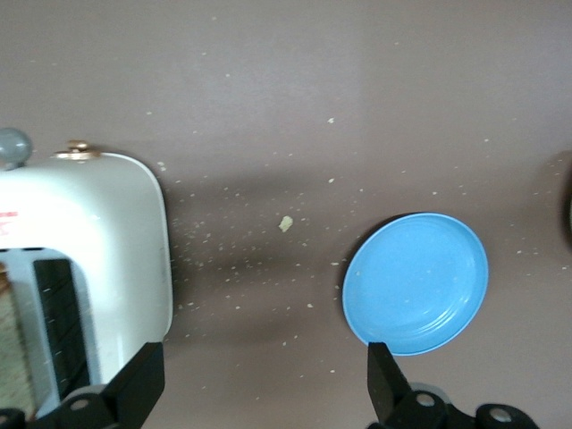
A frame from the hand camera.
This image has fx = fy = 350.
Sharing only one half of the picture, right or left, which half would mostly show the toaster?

Left.

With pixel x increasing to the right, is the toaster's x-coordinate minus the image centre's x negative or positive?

Negative.

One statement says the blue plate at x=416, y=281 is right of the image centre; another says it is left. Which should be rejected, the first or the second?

The second.

